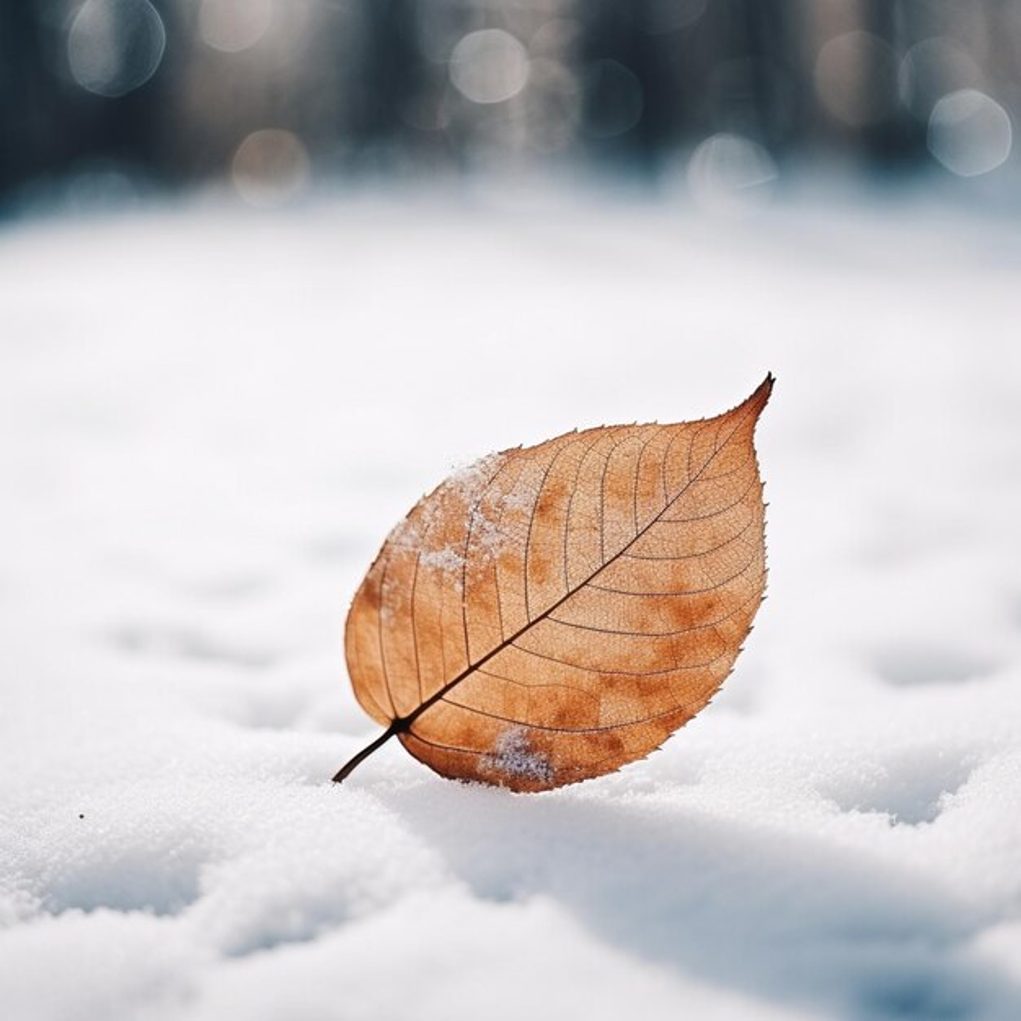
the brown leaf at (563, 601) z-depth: 22.1 cm
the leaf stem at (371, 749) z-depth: 22.7 cm
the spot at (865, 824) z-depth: 22.3 cm
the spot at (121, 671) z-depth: 28.7 cm
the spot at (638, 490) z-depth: 22.0 cm
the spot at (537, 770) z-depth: 22.3 cm
